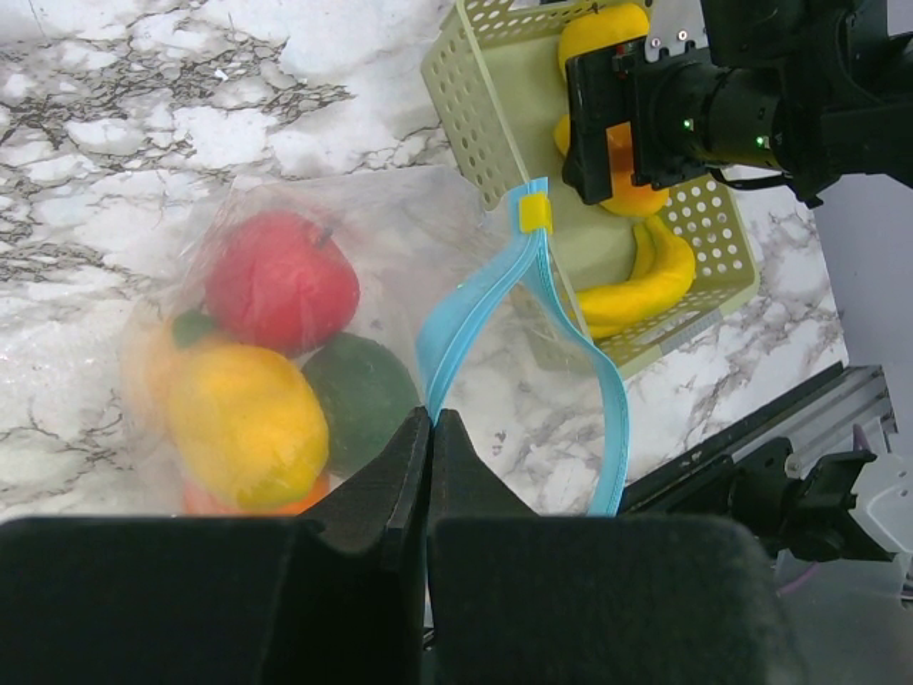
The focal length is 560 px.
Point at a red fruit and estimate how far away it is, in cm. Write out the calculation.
Position in the image: (280, 284)
Edge pixels: (224, 252), (348, 321)
Apparent size = sqrt((348 - 224)^2 + (321 - 252)^2) = 142 px
Physical size: about 7.1 cm
Distance from the camera = focal length * physical size / apparent size = 560 * 7.1 / 142 = 28.0 cm
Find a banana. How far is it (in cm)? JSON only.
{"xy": [614, 307], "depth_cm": 43.5}
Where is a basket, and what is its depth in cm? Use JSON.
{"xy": [508, 70], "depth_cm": 47.8}
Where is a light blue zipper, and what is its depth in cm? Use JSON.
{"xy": [448, 334], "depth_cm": 14.0}
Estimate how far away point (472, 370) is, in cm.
44.7
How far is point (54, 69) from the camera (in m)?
0.327
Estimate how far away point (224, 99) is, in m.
0.371
